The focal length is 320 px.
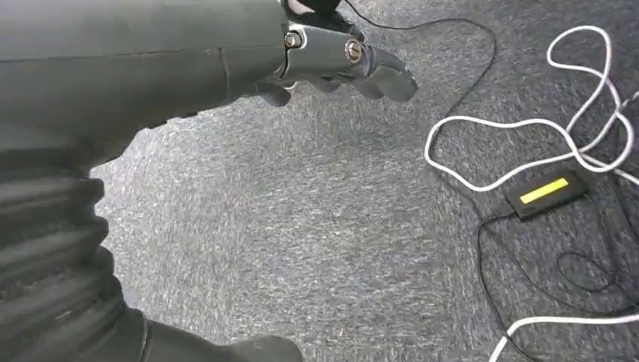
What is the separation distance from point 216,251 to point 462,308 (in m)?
0.556

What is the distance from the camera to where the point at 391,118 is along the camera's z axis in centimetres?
71.9

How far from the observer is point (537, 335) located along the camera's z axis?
436mm

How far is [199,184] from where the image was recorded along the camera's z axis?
36.23 inches

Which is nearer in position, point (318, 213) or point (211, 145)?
point (318, 213)

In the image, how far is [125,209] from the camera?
3.359 ft

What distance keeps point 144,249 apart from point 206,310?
31.9cm

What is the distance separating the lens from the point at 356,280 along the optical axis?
594 mm

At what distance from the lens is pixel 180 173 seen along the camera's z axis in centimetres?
98.2

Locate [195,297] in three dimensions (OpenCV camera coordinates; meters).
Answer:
(-0.303, 0.269, 0.751)

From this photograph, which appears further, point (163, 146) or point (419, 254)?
point (163, 146)

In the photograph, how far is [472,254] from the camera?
0.519 meters

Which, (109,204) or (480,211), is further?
(109,204)

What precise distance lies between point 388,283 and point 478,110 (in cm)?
37.6

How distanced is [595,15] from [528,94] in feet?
0.685

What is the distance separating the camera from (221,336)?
678mm

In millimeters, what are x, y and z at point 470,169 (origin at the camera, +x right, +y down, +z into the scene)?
(263, -24, 582)

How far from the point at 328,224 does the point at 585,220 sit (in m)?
0.427

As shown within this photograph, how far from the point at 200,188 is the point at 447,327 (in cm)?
71.1

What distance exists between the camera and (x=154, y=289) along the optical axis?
81.9cm

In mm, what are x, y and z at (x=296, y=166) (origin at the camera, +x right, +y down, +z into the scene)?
(-70, -40, 785)
